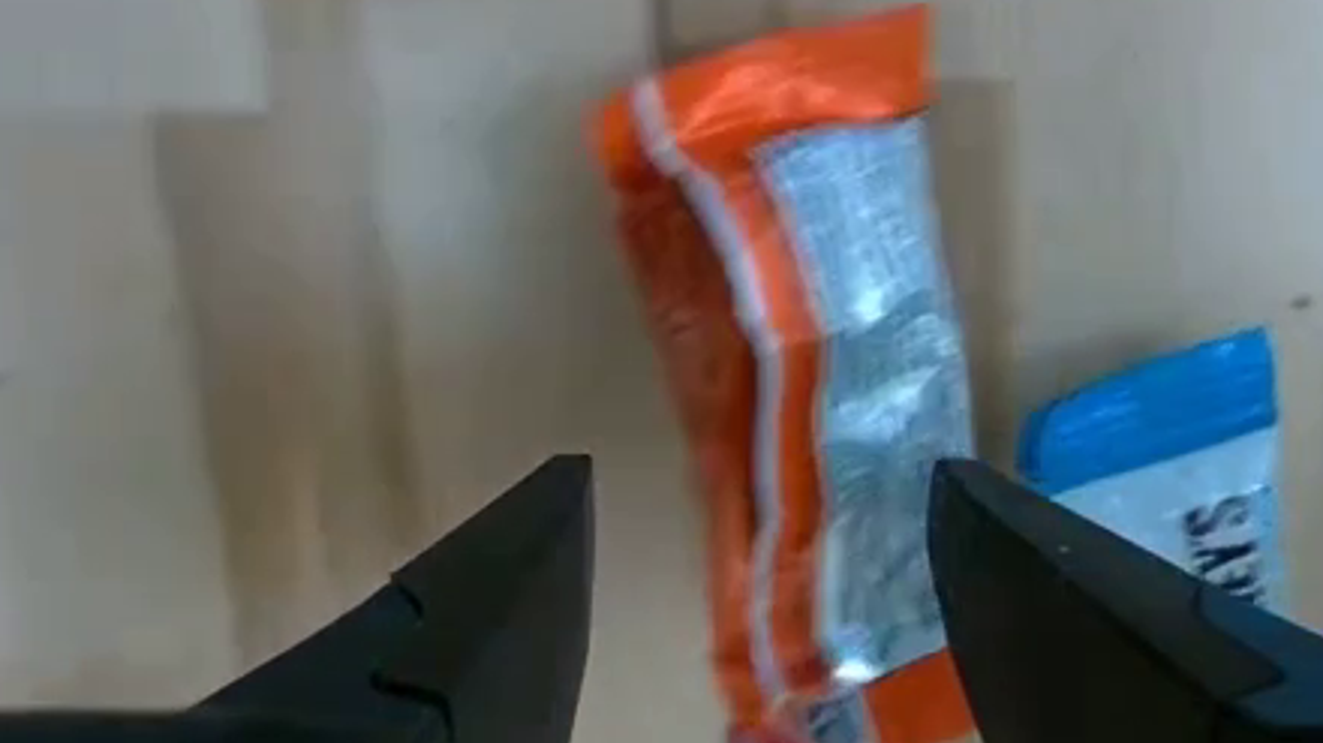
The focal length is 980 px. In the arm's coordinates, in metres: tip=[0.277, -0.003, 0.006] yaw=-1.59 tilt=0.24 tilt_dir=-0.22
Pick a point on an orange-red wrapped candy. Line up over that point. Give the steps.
Orange-red wrapped candy: pixel (792, 413)
Where the gripper would land: (789, 511)
Error right in the image ≈ 0.000 m
Error up in the image ≈ 0.012 m
Image right, in the arm's axes = (cos(yaw), sin(yaw)) = (cos(-1.59), sin(-1.59)) = (-0.019, -1.000)
Image up, in the arm's axes = (-sin(yaw), cos(yaw)) = (1.000, -0.019)
Move = error right × image right + error up × image up = 0.000 × (-0.019, -1.000) + 0.012 × (1.000, -0.019) = (0.012, 0.000) m
New position = tip + move = (0.277, -0.003) + (0.012, 0.000) = (0.289, -0.003) m
Distance to move = √(0.012² + 0.000²) = 0.012 m
Lined up to begin with (within 0.02 m)? 0.012 < 0.02, so yes
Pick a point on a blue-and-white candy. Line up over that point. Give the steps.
Blue-and-white candy: pixel (1168, 488)
Where the gripper would land: (789, 511)
Error right in the image ≈ 0.045 m
Error up in the image ≈ 0.001 m
Image right, in the arm's axes = (cos(yaw), sin(yaw)) = (cos(-1.59), sin(-1.59)) = (-0.019, -1.000)
Image up, in the arm's axes = (-sin(yaw), cos(yaw)) = (1.000, -0.019)
Move = error right × image right + error up × image up = 0.045 × (-0.019, -1.000) + 0.001 × (1.000, -0.019) = (0.000, -0.045) m
New position = tip + move = (0.277, -0.003) + (0.000, -0.045) = (0.277, -0.048) m
Distance to move = √(0.000² + (-0.045)²) = 0.045 m
Lined up to begin with (within 0.02 m)? 0.045 ≥ 0.02, so no
